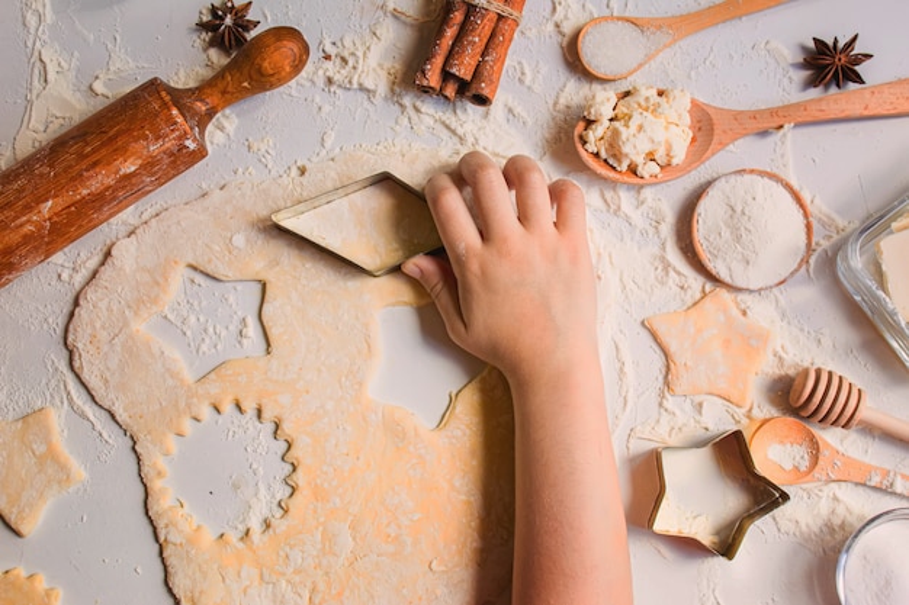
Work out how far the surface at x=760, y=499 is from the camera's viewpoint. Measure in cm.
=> 57.4 centimetres
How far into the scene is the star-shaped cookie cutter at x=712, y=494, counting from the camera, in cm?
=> 57.6 centimetres
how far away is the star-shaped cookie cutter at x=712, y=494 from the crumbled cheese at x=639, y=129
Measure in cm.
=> 17.5 centimetres
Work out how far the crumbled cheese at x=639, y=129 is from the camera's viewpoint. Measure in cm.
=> 57.3 centimetres
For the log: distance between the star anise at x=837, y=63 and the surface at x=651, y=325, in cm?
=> 15.7 centimetres
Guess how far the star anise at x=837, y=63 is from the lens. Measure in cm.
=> 59.4 centimetres
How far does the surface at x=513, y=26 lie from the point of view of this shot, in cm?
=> 58.3 centimetres
